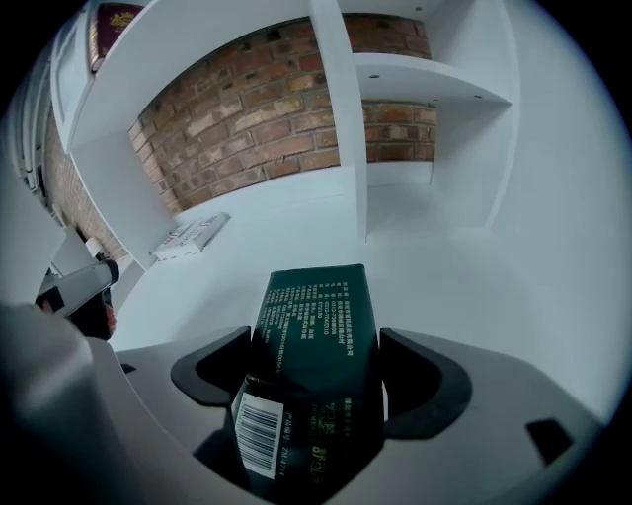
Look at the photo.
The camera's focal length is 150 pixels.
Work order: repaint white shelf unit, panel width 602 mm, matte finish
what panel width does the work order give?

602 mm

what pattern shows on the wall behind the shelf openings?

reddish-brown brickwork

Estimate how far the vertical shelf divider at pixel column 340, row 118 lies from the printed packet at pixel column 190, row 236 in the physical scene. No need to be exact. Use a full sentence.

A string stretched from the printed packet at pixel column 190, row 236 to the vertical shelf divider at pixel column 340, row 118 would measure 499 millimeters.

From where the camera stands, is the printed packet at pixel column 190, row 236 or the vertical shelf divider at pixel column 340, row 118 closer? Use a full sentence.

Of the printed packet at pixel column 190, row 236 and the vertical shelf divider at pixel column 340, row 118, the lower depth value goes to the vertical shelf divider.

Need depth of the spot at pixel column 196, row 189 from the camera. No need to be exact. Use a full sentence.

Relative to the camera, the spot at pixel column 196, row 189 sits at a depth of 481 millimeters.

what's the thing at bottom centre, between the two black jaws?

a dark green printed box

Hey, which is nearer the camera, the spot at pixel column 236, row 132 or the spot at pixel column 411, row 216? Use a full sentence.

Of the spot at pixel column 236, row 132 and the spot at pixel column 411, row 216, nearest the camera position is the spot at pixel column 411, row 216.

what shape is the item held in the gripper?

It's a rectangular box.

